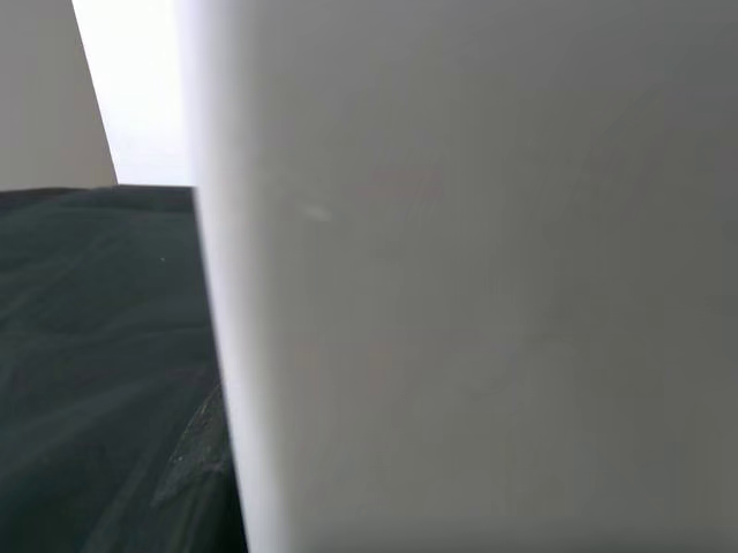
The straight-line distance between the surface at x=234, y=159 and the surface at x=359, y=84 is 0.07 meters.
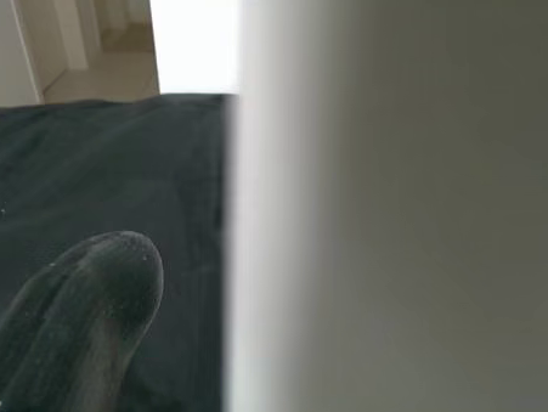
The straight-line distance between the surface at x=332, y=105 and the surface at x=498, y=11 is 0.04 meters.
